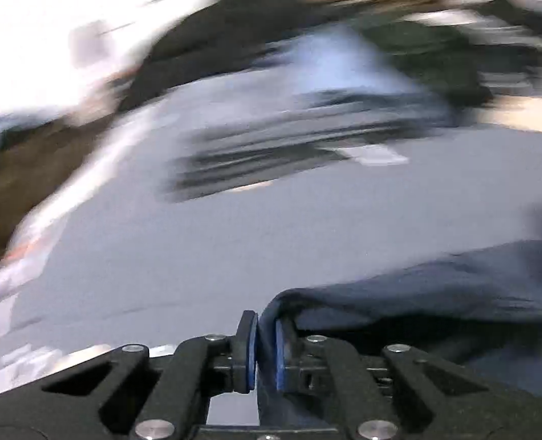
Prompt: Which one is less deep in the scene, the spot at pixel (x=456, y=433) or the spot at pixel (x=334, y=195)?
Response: spot at pixel (x=456, y=433)

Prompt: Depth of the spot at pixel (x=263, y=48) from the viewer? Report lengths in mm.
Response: 851

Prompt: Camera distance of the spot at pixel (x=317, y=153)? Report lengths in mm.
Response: 512

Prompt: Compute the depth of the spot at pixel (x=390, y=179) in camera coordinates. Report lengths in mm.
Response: 449

